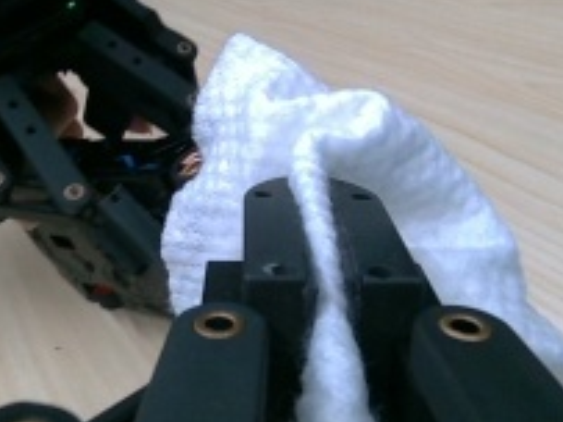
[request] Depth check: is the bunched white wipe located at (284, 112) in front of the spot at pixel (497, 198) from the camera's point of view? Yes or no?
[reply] Yes.
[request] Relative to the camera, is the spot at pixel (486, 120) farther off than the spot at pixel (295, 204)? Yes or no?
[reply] Yes.
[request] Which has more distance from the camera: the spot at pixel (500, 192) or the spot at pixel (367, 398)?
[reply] Between the spot at pixel (500, 192) and the spot at pixel (367, 398), the one that lies farther from the camera is the spot at pixel (500, 192).
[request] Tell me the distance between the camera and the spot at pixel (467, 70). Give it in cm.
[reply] The camera sees the spot at pixel (467, 70) at a depth of 33.6 cm.
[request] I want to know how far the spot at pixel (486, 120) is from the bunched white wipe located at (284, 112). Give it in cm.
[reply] distance from the spot at pixel (486, 120) to the bunched white wipe located at (284, 112) is roughly 20.5 cm
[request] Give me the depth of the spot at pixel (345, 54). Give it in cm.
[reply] The z-distance from the camera to the spot at pixel (345, 54) is 38.3 cm.
